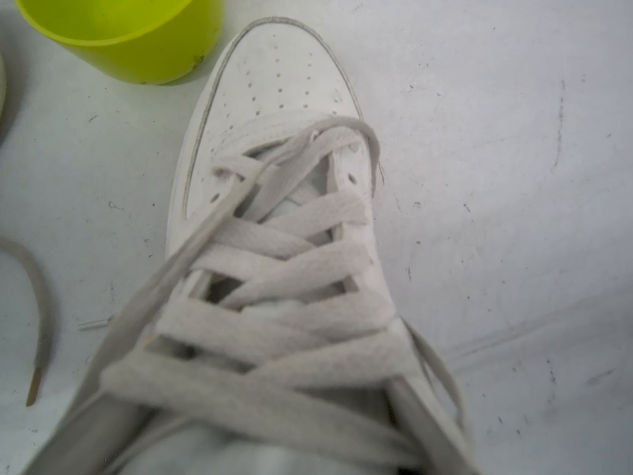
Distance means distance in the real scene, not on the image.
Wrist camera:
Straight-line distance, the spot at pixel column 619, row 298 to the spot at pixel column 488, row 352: 7.8 centimetres.
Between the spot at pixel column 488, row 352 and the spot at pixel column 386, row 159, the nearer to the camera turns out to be the spot at pixel column 488, row 352.
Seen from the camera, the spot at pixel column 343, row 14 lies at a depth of 19.7 centimetres.
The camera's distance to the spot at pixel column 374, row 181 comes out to 16.1 centimetres.
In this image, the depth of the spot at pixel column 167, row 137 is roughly 17.5 centimetres.
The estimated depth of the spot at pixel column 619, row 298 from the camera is 15.4 centimetres.
